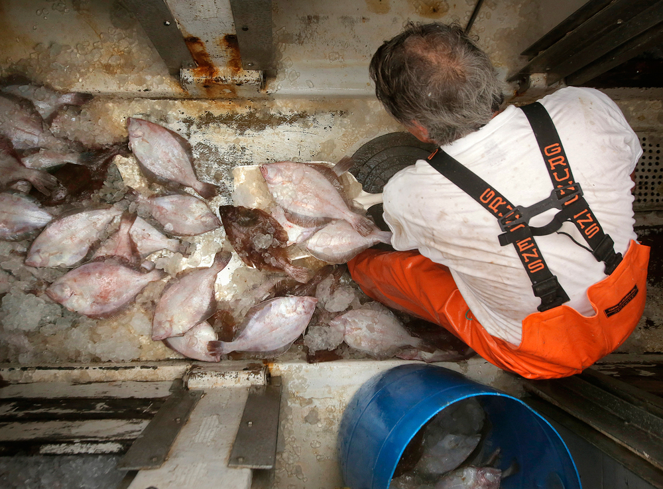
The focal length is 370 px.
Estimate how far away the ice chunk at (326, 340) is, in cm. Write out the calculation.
Endpoints: (303, 340), (343, 340)
True size ~ 28.9 cm
Apparent size = 343 - 303 = 40 px
Depth = focal length * true size / apparent size = 370 * 28.9 / 40 = 267.3 cm
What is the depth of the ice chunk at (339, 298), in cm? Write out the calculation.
Endpoints: (350, 286), (329, 312)
True size ~ 25.1 cm
Apparent size = sqrt((350 - 329)**2 + (312 - 286)**2) = 33 px
Depth = focal length * true size / apparent size = 370 * 25.1 / 33 = 281.4 cm
